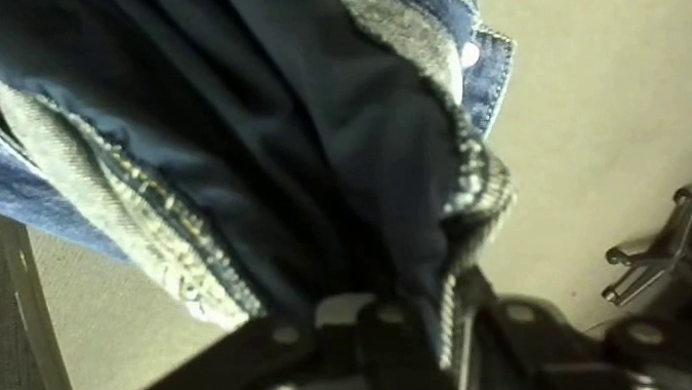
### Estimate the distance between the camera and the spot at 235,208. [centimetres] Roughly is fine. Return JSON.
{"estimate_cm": 15}

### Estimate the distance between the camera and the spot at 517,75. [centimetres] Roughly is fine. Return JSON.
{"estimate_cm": 202}

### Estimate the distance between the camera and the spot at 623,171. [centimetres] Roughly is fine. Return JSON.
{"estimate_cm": 272}

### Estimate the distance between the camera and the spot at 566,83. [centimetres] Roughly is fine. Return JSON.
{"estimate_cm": 217}

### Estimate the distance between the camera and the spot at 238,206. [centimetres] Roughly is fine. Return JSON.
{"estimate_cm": 15}

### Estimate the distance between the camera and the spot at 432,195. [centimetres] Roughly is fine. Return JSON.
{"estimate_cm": 15}

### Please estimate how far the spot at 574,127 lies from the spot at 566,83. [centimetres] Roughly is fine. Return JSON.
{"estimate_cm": 22}

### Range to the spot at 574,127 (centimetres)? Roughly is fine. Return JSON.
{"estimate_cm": 235}

